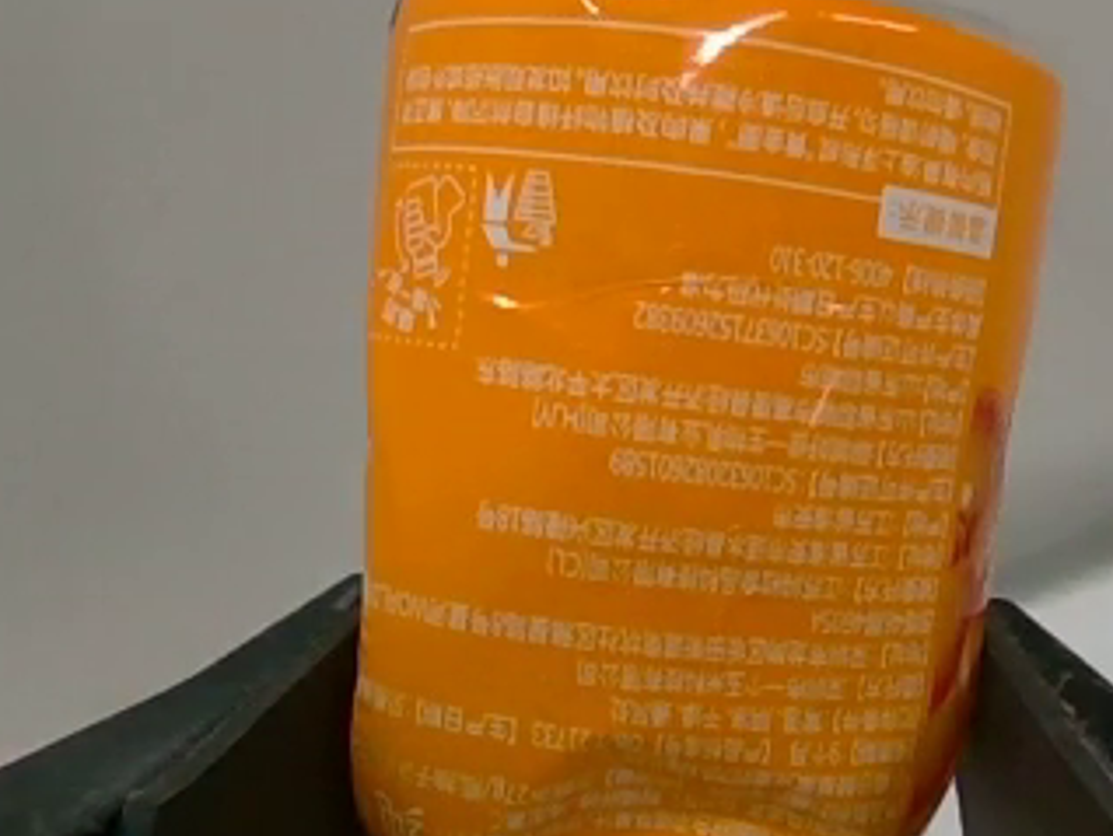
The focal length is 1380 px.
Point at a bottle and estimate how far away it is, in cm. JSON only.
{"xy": [712, 218], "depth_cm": 10.0}
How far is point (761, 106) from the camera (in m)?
0.099
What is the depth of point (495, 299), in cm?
10.4
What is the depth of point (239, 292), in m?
0.503
